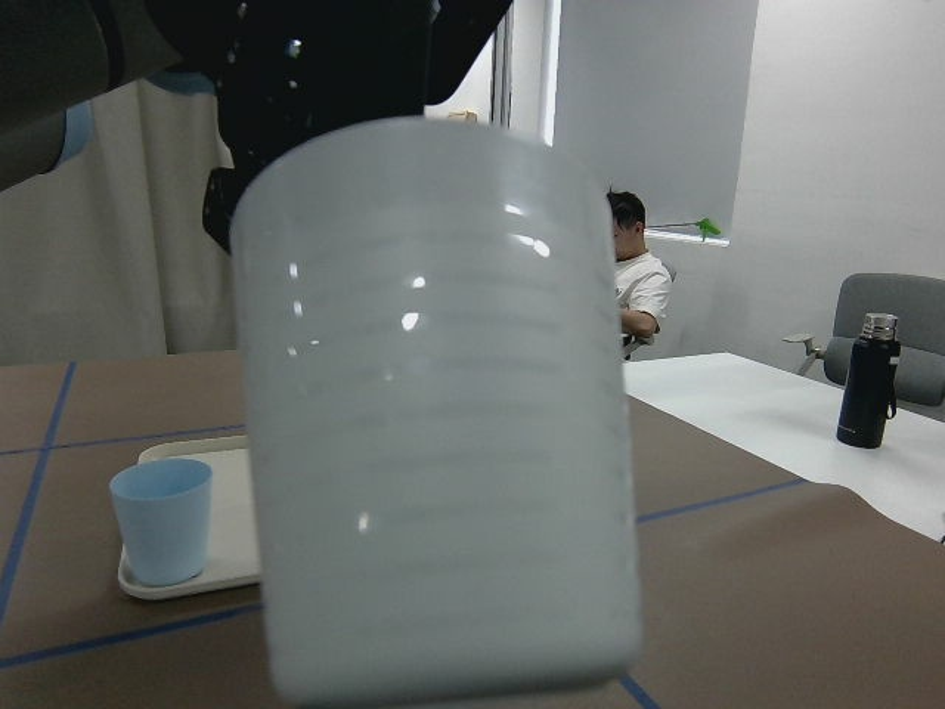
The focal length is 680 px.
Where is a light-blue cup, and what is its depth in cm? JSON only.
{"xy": [174, 531], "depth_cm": 54.0}
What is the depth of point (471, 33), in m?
0.290
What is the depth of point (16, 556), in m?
0.590
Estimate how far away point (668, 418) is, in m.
0.982
